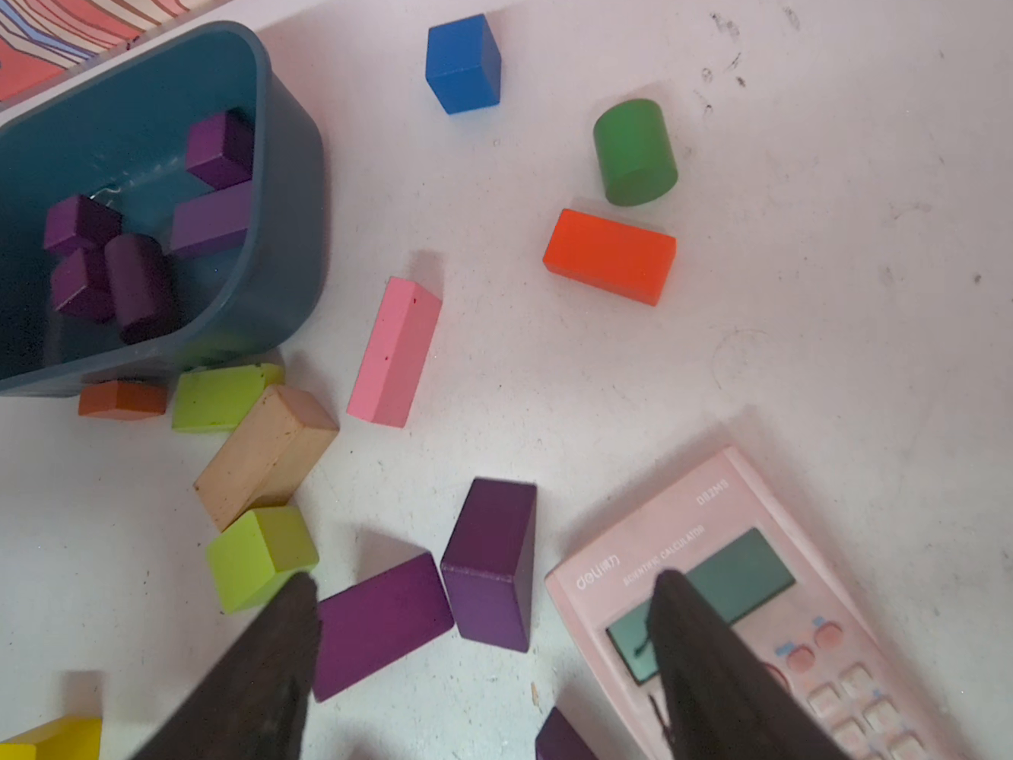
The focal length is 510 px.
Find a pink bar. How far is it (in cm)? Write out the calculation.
Location: (397, 351)
Opposite edges: (368, 344), (424, 362)
Apparent span = sqrt((424 - 368)**2 + (362 - 344)**2) = 59 px
Real span ~ 2.8 cm
Distance = focal length * real span / apparent span = 510 * 2.8 / 59 = 24.2 cm
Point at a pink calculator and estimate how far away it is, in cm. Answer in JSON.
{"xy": [716, 528], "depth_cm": 17.4}
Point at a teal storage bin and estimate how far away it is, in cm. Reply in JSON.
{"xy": [103, 141], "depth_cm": 33.3}
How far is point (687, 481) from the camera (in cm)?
18.1
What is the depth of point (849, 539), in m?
0.175
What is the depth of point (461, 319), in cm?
24.9
